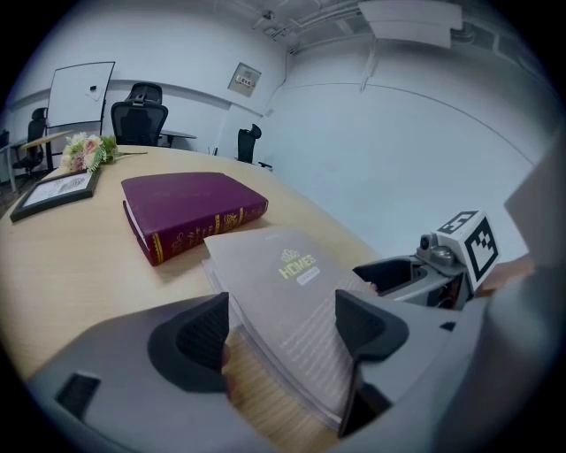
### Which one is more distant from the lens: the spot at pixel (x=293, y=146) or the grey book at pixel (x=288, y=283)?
The spot at pixel (x=293, y=146) is the farther one.

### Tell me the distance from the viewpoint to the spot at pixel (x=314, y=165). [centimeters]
Close to 152.3 centimeters.

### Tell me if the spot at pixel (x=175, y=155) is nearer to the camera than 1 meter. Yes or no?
Yes.

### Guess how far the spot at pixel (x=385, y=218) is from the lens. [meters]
Roughly 1.012 meters.

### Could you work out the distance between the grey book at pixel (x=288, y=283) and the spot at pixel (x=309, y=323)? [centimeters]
Roughly 4.2 centimeters in a straight line.

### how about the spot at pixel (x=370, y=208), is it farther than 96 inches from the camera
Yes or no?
No.

